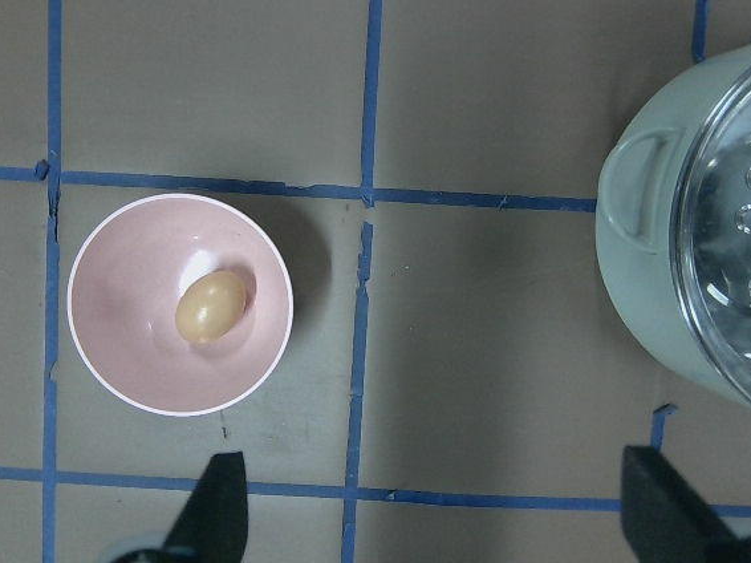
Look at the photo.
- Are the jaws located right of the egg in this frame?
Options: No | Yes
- Yes
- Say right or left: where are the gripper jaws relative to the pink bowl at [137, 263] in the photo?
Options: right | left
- right
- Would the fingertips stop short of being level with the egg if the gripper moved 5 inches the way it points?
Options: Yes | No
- Yes
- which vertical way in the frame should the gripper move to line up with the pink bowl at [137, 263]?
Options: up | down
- up
